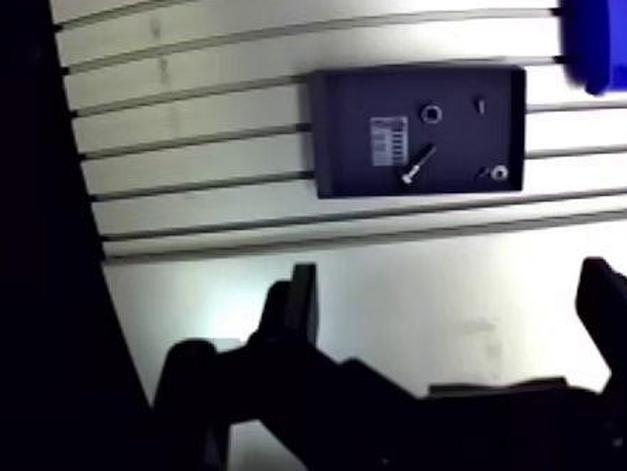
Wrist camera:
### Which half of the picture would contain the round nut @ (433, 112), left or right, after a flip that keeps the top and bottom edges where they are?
left

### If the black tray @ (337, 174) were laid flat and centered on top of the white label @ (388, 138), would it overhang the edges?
yes

